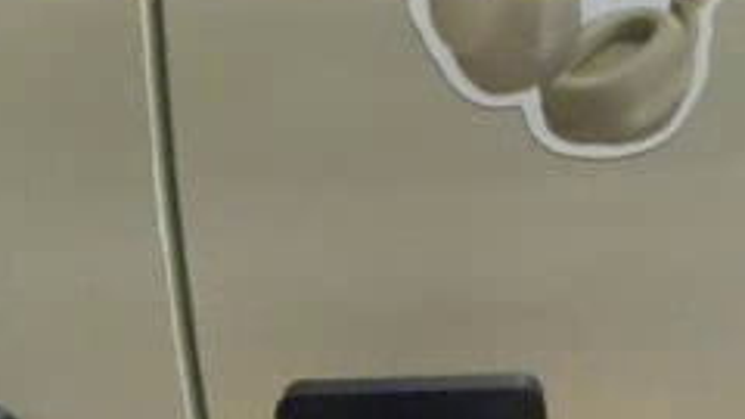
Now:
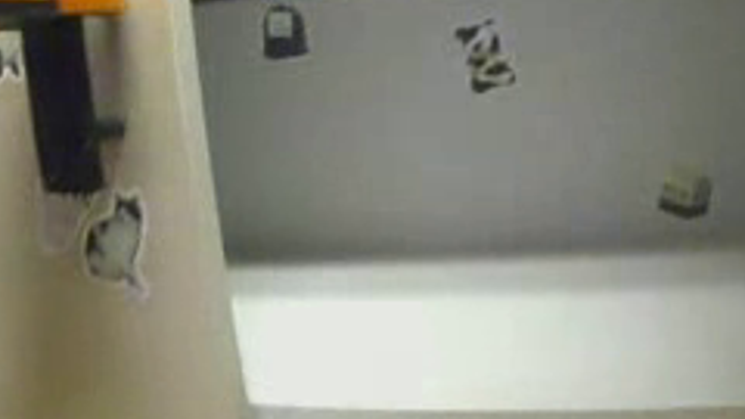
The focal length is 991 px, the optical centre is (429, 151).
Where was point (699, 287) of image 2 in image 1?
out of view
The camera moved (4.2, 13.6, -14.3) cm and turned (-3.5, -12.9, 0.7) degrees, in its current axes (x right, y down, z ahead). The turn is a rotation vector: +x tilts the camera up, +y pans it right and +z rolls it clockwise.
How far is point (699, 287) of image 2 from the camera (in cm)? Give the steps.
Match in image 1: out of view, so can't triangulate
Depth by eye ≈ 51.5 cm
